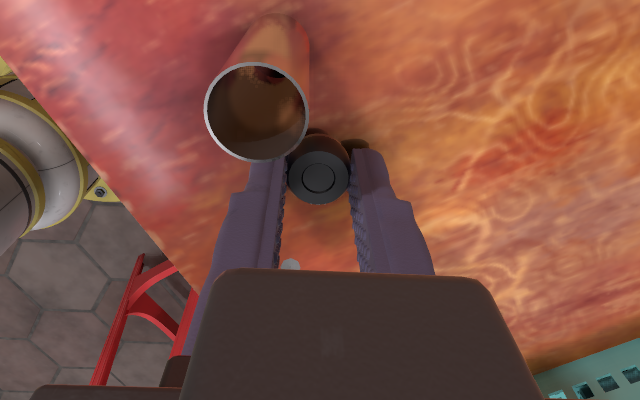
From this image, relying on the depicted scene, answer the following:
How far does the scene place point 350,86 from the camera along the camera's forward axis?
16.6 centimetres

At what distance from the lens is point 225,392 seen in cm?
3.6

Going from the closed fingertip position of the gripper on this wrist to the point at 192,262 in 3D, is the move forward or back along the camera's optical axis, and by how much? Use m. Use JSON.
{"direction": "forward", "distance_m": 0.036}

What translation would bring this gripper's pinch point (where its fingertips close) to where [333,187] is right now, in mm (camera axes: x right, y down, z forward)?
(5, 8, -7)

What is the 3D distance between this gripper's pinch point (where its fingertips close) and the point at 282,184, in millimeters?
30

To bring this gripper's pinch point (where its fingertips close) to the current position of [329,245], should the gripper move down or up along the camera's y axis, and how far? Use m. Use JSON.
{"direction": "down", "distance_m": 0.032}

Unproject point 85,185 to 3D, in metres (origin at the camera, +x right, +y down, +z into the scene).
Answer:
(-0.335, -0.021, 0.651)

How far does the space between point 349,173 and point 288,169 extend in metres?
0.021

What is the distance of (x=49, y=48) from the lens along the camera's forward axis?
0.157 m

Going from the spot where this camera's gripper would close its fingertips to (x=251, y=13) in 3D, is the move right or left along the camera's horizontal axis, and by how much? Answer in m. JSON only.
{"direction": "left", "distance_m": 0.022}

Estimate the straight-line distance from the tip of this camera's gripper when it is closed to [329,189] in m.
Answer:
0.012

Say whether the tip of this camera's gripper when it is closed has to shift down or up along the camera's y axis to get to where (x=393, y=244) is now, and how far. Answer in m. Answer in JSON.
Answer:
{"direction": "down", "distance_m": 0.023}

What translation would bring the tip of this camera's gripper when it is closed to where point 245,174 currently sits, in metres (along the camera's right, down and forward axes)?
(-0.029, 0.002, 0.015)

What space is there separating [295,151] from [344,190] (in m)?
0.022

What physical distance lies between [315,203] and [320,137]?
0.024 m

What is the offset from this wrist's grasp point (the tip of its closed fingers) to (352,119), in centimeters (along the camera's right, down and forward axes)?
(1.3, -1.8, 0.4)

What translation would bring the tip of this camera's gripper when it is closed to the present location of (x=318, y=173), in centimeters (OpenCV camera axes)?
(0.0, 0.3, -0.9)

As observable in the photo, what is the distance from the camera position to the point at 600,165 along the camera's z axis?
184 mm

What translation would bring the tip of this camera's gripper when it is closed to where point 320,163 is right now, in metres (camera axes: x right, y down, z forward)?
(0.001, 0.000, -0.012)

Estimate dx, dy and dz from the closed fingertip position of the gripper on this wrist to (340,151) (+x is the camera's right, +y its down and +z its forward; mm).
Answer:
(8, -5, -11)
